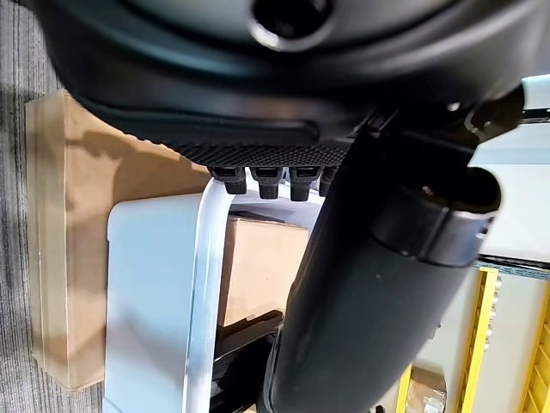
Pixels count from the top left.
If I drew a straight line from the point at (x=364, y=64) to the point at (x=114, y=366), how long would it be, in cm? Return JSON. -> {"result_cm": 57.7}
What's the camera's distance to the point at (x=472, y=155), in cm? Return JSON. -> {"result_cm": 5.2}
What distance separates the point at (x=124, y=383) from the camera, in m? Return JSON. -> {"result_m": 0.420}
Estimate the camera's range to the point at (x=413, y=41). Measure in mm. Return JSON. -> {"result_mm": 38}
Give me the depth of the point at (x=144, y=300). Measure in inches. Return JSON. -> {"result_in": 14.6}
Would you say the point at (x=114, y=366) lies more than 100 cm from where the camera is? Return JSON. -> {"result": false}
